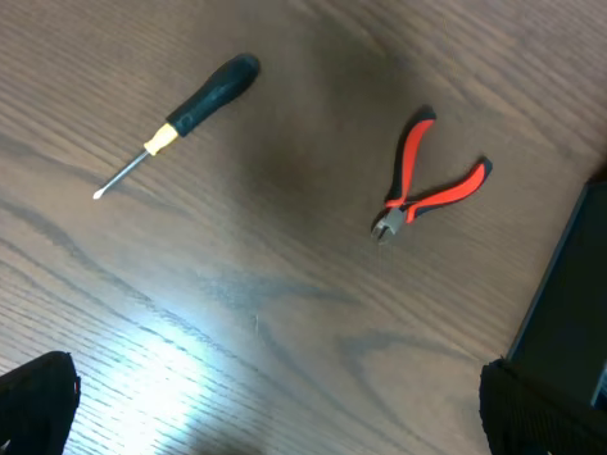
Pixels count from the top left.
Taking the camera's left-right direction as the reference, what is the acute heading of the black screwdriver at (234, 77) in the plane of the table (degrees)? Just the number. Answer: 45
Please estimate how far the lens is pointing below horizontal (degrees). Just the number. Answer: 81
